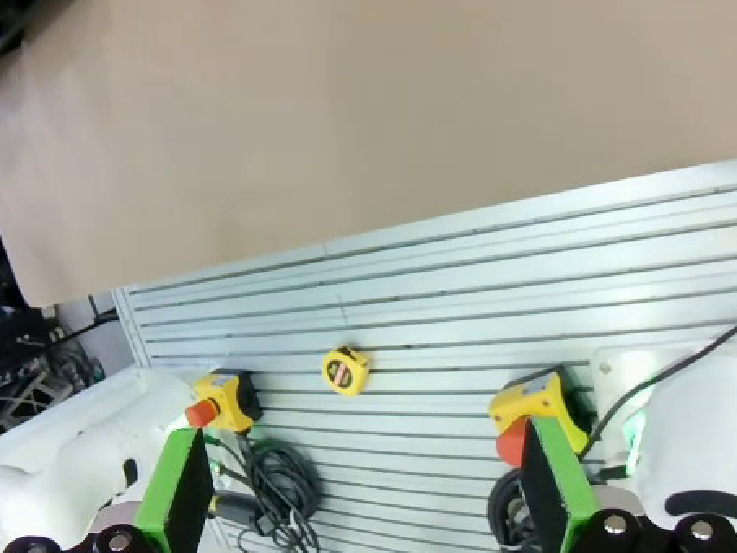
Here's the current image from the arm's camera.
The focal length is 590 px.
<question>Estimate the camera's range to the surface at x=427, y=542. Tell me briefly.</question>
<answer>The surface at x=427, y=542 sits about 31.0in away.</answer>
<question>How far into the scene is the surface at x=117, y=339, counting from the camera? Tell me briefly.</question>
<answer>The surface at x=117, y=339 sits about 103.3in away.</answer>
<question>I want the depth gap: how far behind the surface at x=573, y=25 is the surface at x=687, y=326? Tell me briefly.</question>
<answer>6.0in more distance.</answer>
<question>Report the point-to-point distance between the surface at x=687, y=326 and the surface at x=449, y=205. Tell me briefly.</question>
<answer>10.3in or so.</answer>
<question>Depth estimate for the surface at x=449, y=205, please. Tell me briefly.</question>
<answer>Close to 17.2in.</answer>
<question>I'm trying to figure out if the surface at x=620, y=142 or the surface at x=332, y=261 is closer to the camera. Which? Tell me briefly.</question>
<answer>The surface at x=620, y=142.</answer>
